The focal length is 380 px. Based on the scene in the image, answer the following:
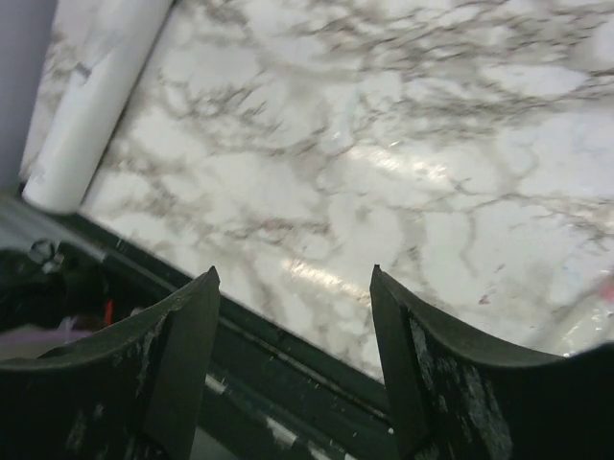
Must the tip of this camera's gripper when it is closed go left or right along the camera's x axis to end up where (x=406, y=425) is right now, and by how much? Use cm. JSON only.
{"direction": "right", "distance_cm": 3.2}

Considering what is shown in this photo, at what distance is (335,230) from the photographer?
37.1 centimetres

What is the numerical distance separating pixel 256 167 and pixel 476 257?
238mm

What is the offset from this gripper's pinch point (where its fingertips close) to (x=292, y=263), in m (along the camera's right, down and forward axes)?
(-0.012, 0.013, 0.242)

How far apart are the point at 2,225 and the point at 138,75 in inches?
14.54

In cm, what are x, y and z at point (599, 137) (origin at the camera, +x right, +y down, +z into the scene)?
(21.9, -7.2, 28.2)

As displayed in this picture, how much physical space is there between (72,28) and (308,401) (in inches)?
23.98

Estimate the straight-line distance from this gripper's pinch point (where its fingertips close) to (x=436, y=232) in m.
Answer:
0.217

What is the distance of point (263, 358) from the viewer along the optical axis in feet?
1.331

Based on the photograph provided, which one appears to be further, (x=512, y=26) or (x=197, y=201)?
(x=197, y=201)

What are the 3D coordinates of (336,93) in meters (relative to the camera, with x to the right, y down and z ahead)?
(0.026, -0.137, 0.372)

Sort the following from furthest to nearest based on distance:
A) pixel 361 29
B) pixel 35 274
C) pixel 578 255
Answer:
pixel 35 274 > pixel 361 29 > pixel 578 255

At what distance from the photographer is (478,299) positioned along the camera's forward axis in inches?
12.44

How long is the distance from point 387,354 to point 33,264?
444 millimetres

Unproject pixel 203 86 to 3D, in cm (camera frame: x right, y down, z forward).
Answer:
(-12.5, -17.2, 44.2)

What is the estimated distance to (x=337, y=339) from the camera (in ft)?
1.211

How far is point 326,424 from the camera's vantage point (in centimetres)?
37.2

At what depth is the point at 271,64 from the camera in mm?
404

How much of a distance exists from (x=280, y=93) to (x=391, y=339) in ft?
1.115

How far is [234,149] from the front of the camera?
1.388ft

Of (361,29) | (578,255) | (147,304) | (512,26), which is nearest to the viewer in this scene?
(578,255)

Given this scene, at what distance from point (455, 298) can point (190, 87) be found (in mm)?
377

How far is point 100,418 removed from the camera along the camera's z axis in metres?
0.065

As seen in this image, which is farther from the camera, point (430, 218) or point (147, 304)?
point (147, 304)

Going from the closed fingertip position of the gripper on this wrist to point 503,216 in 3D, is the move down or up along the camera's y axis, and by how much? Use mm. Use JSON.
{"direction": "up", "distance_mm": 33}

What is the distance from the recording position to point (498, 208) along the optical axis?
12.22 inches

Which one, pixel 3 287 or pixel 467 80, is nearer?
pixel 467 80
